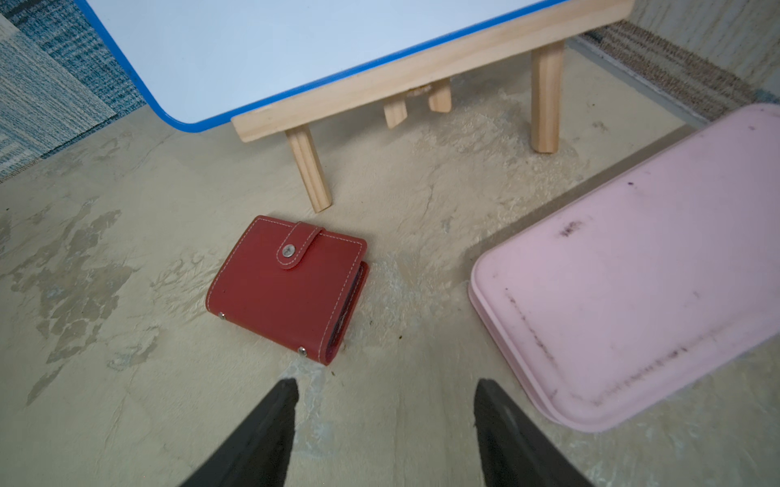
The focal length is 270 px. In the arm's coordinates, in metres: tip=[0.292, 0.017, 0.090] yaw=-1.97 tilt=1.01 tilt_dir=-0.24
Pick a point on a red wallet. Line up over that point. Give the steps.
Red wallet: at (285, 288)
Spot straight below the gripper: (418, 404)
Gap right in the picture ≈ -0.087 m
Gap up in the picture ≈ 0.065 m
Picture right, in the arm's axes = (cos(yaw), sin(yaw)) = (cos(-1.97), sin(-1.97)) = (-0.389, -0.921)
Picture up, in the arm's axes = (-sin(yaw), cos(yaw)) = (0.921, -0.389)
Move = gap right × picture right + gap up × picture up = -0.087 × (-0.389, -0.921) + 0.065 × (0.921, -0.389) = (0.094, 0.055) m
Goal = tip + move = (0.292, 0.017) + (0.094, 0.055) = (0.386, 0.072) m
Length of the move = √(0.094² + 0.055²) = 0.109 m
Already lined up (within 0.02 m)? 0.109 ≥ 0.02, so no
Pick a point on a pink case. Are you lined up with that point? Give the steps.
Pink case: at (618, 300)
Spot straight below the gripper: (418, 404)
Gap right in the picture ≈ 0.104 m
Gap up in the picture ≈ 0.041 m
Picture right, in the arm's axes = (cos(yaw), sin(yaw)) = (cos(-1.97), sin(-1.97)) = (-0.389, -0.921)
Picture up, in the arm's axes = (-sin(yaw), cos(yaw)) = (0.921, -0.389)
Move = gap right × picture right + gap up × picture up = 0.104 × (-0.389, -0.921) + 0.041 × (0.921, -0.389) = (-0.003, -0.112) m
Goal = tip + move = (0.292, 0.017) + (-0.003, -0.112) = (0.289, -0.095) m
Length of the move = √((-0.003)² + (-0.112)²) = 0.112 m
Lined up (within 0.02 m)? 0.112 ≥ 0.02, so no
